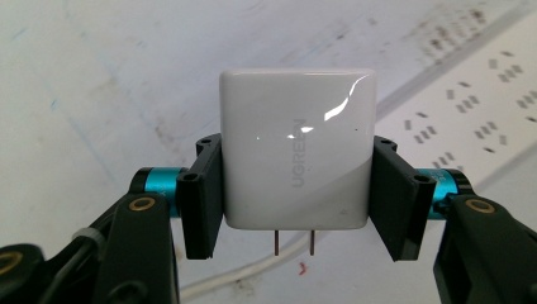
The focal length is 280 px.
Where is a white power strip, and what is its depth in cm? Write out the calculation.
Position in the image: (480, 95)
Edge pixels: (453, 69), (516, 157)
Span in the image = sqrt((516 - 453)^2 + (157 - 69)^2) = 108 px
True span ≈ 8.6 cm
Depth = focal length * true span / span in the image = 280 * 8.6 / 108 = 22.3 cm
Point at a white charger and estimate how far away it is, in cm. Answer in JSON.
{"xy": [296, 148], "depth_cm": 8.8}
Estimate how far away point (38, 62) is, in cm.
23.7
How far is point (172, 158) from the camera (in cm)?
23.8
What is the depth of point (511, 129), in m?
0.215
